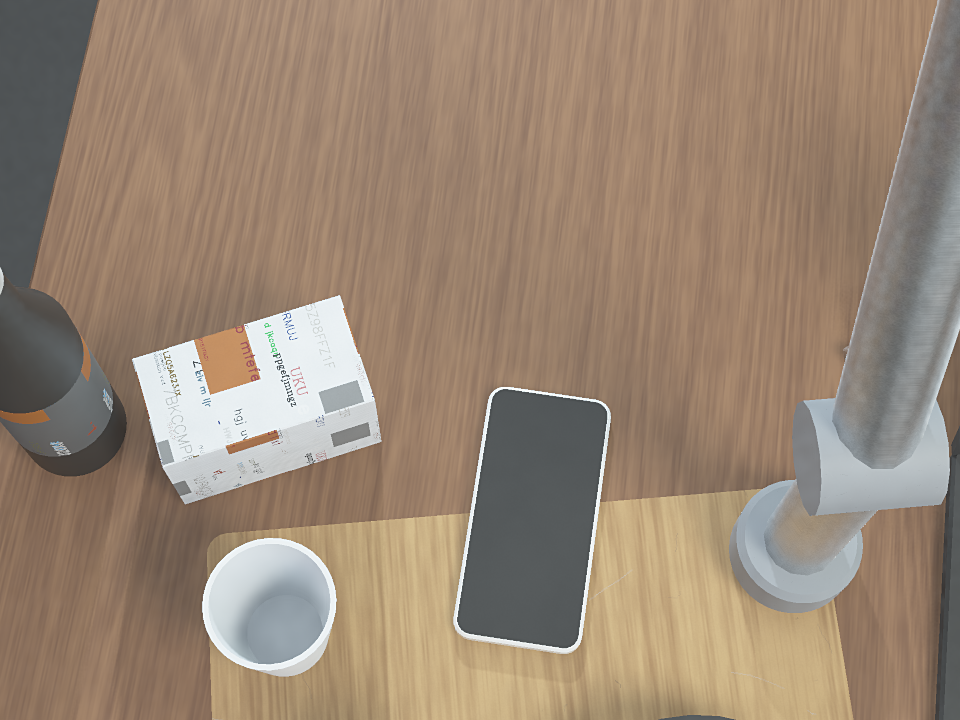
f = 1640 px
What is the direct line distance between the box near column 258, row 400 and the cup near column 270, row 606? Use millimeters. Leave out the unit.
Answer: 120
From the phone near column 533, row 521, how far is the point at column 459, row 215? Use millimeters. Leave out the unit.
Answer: 199
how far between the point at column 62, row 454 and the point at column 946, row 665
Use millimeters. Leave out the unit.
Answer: 498
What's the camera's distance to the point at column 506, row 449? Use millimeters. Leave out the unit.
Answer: 943
